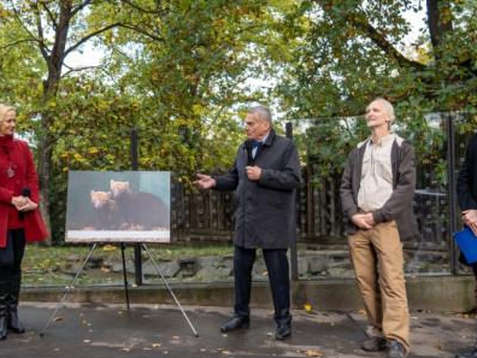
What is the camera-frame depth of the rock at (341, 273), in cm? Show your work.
Opposite edges: (328, 273), (354, 273)
Physical size parallel to the image plane ≈ 27.0 cm
Size in the image = 354 - 328 = 26 px
Focal length ≈ 650 px
Distance from the camera = focal length * physical size / size in the image = 650 * 27.0 / 26 = 675.0 cm
